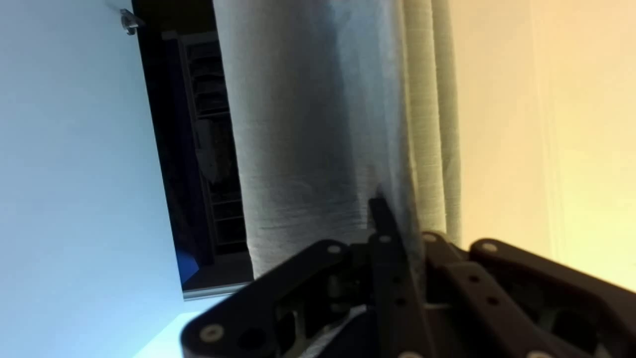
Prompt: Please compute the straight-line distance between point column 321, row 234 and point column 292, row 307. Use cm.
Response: 11

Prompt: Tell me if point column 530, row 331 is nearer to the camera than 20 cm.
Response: yes

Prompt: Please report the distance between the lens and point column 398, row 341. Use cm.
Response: 7

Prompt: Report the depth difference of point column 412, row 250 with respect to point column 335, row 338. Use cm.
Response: 4

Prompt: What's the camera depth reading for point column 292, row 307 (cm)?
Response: 10

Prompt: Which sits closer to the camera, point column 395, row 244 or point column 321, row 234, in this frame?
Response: point column 395, row 244

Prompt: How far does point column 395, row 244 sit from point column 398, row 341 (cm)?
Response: 5

